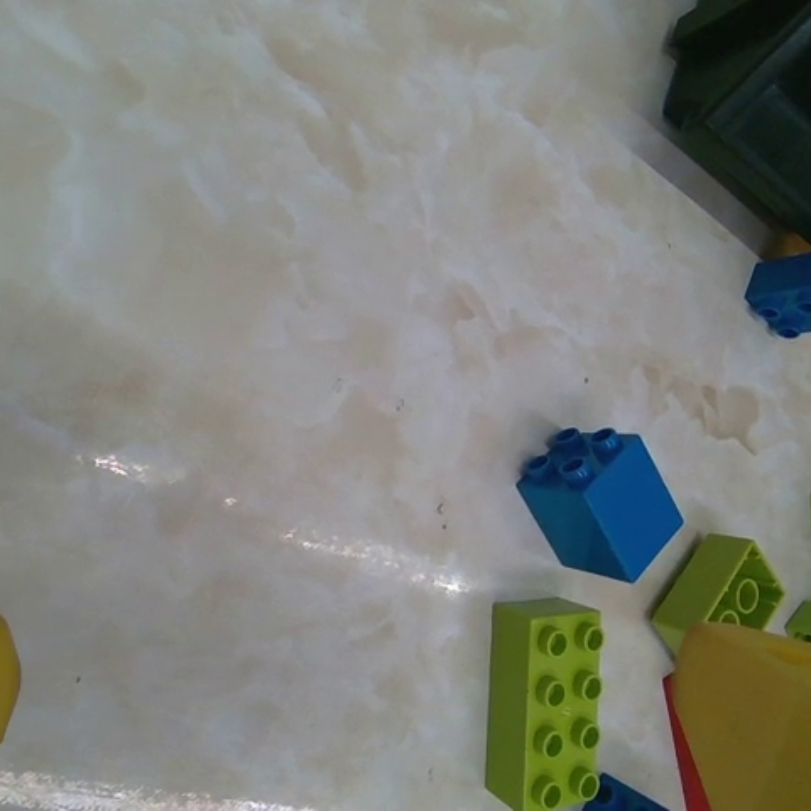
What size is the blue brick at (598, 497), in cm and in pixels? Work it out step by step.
Physical size: about 5.3 cm
Endpoints: (561, 433), (642, 571)
Size in the image = sqrt((642 - 561)^2 + (571 - 433)^2) = 160 px
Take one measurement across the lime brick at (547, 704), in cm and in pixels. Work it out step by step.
Physical size: about 3.6 cm
Endpoints: (489, 703), (597, 705)
Size in the image = sqrt((597 - 489)^2 + (705 - 703)^2) = 108 px
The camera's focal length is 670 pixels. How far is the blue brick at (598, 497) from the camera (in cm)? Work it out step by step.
Distance = focal length * physical size / size in the image = 670 * 5.3 / 160 = 22.2 cm
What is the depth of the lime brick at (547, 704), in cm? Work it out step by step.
Distance = focal length * physical size / size in the image = 670 * 3.6 / 108 = 22.3 cm
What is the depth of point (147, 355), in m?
0.180
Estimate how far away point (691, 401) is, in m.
0.276
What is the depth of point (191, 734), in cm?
18.3
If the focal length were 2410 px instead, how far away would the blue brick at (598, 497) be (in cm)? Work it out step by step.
Distance = focal length * physical size / size in the image = 2410 * 5.3 / 160 = 79.8 cm
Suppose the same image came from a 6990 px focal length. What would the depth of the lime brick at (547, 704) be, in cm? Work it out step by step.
Distance = focal length * physical size / size in the image = 6990 * 3.6 / 108 = 233.0 cm
